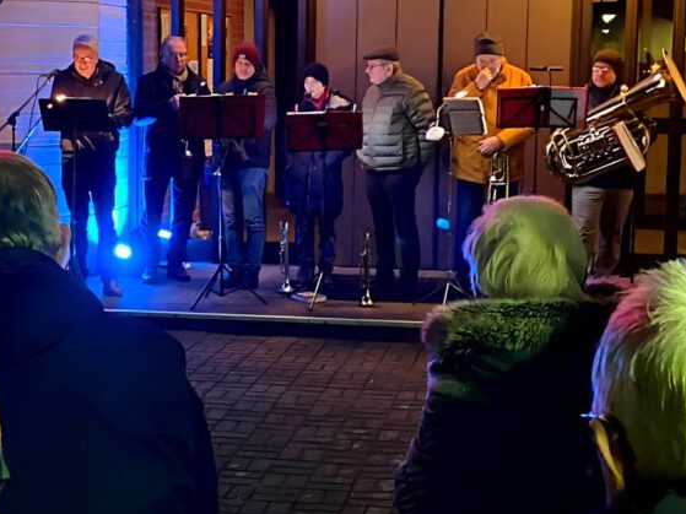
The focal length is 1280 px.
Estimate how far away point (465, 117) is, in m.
9.68
